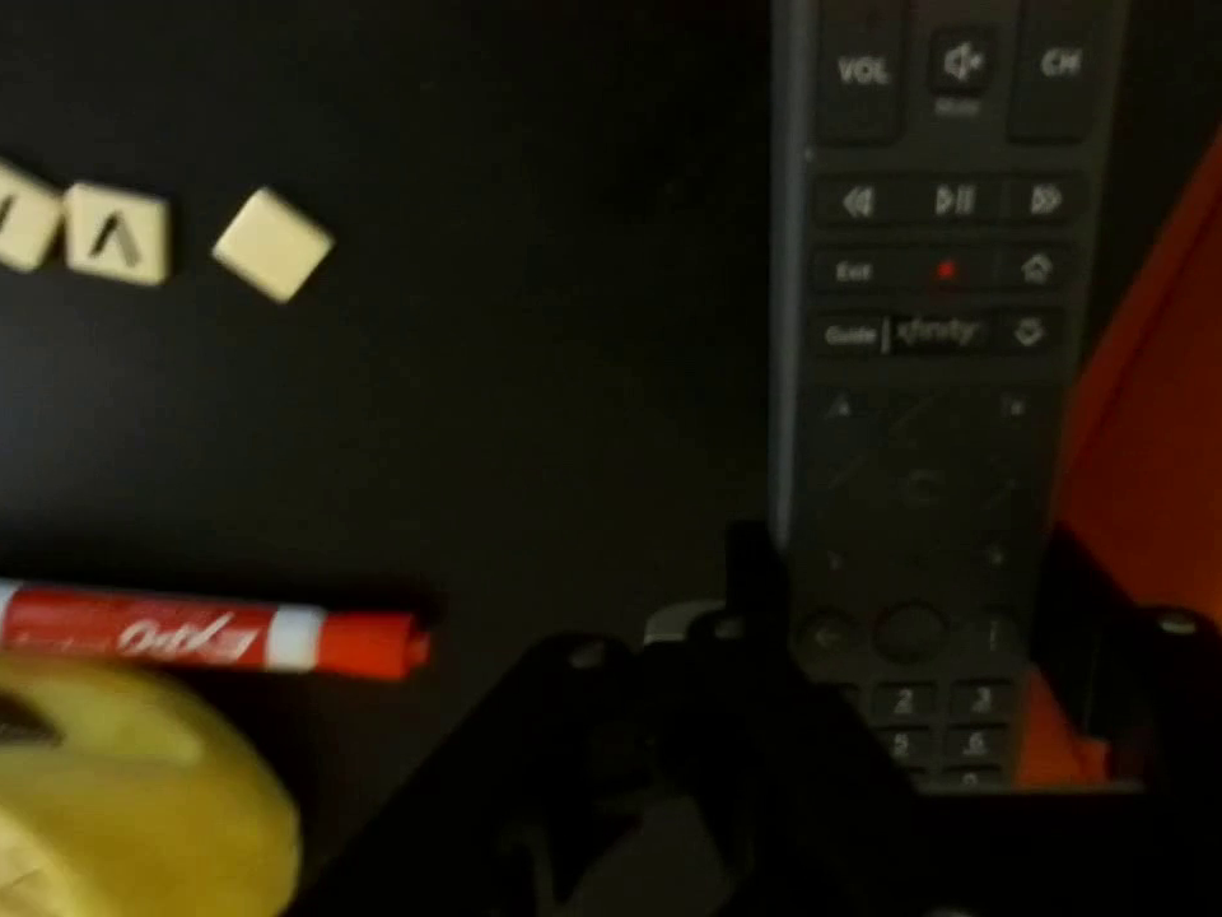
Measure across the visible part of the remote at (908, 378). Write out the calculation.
True size ≈ 4.5 cm
Edge pixels: (773, 360), (1064, 399)
Size in pixels = sqrt((1064 - 773)^2 + (399 - 360)^2) = 294 px
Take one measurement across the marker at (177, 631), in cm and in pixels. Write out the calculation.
True size ≈ 1.9 cm
Edge pixels: (175, 664), (180, 597)
Size in pixels = sqrt((180 - 175)^2 + (664 - 597)^2) = 67 px
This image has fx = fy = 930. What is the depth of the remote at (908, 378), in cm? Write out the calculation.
Depth = focal length * true size / size in pixels = 930 * 4.5 / 294 = 14.2 cm
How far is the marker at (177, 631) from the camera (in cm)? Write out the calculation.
Depth = focal length * true size / size in pixels = 930 * 1.9 / 67 = 26.4 cm
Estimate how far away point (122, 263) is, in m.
0.217
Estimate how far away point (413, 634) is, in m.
0.274
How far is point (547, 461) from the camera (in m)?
0.260
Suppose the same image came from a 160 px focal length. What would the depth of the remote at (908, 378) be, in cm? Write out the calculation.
Depth = focal length * true size / size in pixels = 160 * 4.5 / 294 = 2.4 cm
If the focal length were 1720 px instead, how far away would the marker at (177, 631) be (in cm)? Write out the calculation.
Depth = focal length * true size / size in pixels = 1720 * 1.9 / 67 = 48.8 cm
